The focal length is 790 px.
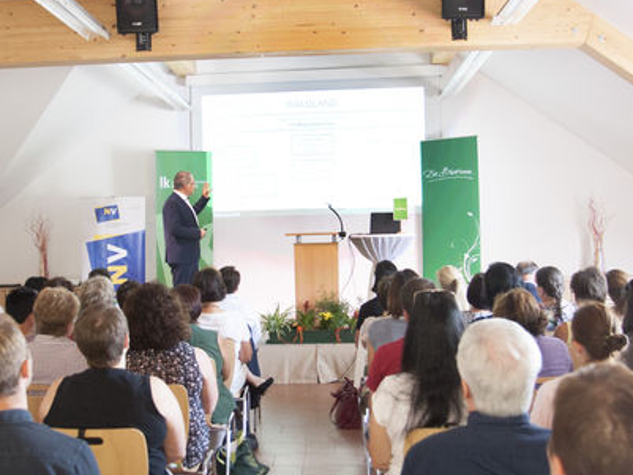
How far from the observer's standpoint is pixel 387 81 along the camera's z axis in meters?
9.86

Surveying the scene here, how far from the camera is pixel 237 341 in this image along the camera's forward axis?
460 centimetres

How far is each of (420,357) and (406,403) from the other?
149 mm

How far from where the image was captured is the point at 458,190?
30.0 ft

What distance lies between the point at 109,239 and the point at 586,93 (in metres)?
5.60

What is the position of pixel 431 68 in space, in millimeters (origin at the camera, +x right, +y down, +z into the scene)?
(1452, -2141, 9914)

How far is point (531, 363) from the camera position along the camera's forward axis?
1.90 meters

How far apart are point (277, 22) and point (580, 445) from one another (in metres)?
5.21

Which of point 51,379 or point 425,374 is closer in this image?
point 425,374

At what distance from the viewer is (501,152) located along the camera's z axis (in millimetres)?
9917

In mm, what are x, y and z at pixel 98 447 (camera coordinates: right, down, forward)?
(-660, 632, 2389)

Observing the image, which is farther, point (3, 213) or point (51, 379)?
point (3, 213)

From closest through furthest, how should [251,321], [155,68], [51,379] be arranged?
1. [51,379]
2. [251,321]
3. [155,68]

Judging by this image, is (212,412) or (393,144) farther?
(393,144)

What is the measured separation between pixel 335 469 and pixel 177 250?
273cm

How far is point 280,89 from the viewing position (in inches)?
392

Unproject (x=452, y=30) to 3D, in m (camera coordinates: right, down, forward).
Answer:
(1.01, -1.55, 5.85)

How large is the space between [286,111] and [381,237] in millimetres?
2267

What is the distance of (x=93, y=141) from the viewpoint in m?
10.1

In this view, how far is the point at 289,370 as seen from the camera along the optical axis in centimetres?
716

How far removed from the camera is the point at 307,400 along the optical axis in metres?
6.48

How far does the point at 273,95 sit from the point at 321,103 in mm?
595

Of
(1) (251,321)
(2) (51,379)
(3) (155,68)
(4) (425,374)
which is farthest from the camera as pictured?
(3) (155,68)
